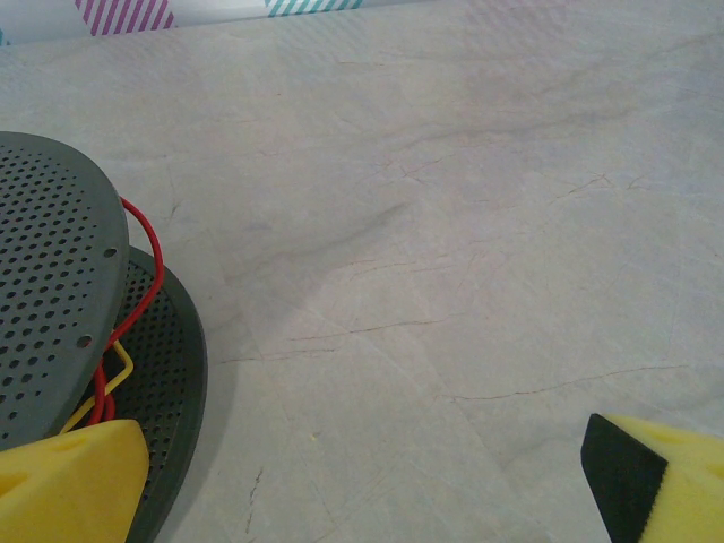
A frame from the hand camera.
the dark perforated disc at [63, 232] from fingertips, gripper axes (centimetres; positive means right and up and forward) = [-9.3, 2.3, 6.0]
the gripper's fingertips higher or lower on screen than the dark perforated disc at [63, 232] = lower
